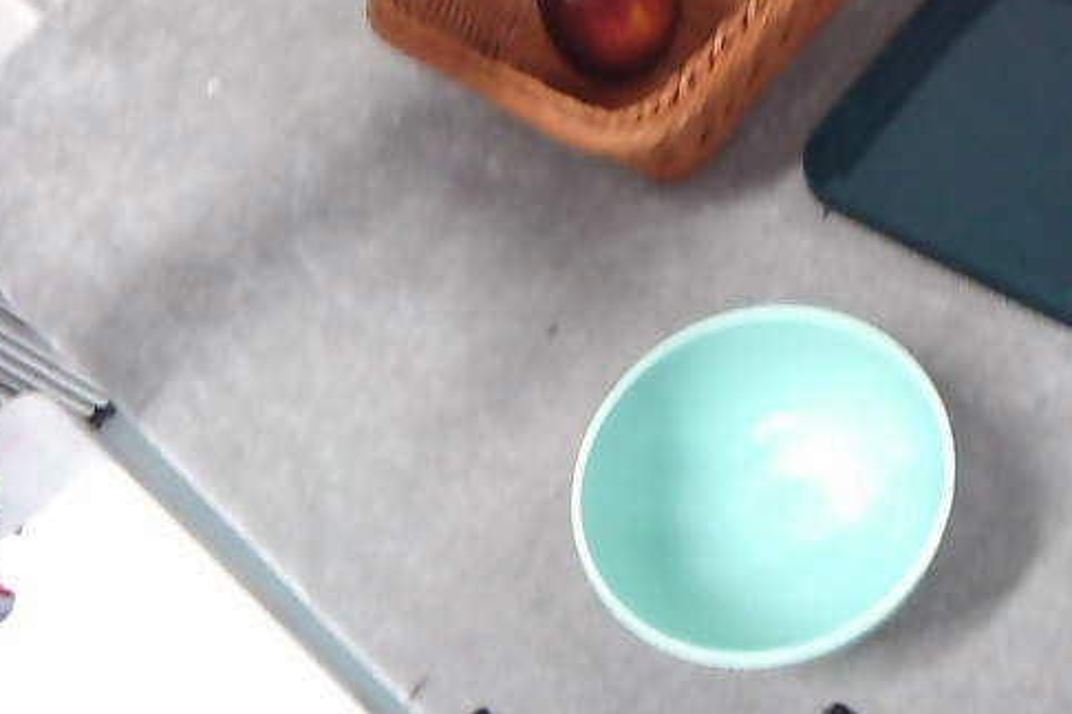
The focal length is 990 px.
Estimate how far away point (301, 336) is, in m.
0.469
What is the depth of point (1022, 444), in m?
0.341
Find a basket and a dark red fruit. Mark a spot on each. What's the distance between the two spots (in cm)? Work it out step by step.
Basket: pixel (660, 98), depth: about 36.8 cm
Dark red fruit: pixel (612, 16), depth: about 42.0 cm
Difference across the image: about 5.9 cm
Depth difference = 42.0 - 36.8 = 5.2 cm
Distance = sqrt(difference across the image^2 + depth difference^2) = sqrt(5.9^2 + 5.2^2) = 7.9 cm
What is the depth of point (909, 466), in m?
0.325
